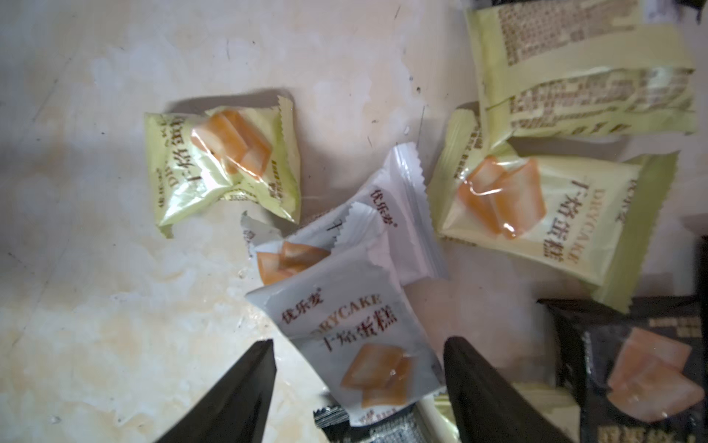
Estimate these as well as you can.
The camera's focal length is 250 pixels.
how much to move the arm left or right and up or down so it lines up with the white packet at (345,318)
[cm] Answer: 0.4cm left, 1.7cm up
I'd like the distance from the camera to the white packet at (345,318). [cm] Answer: 9.0cm
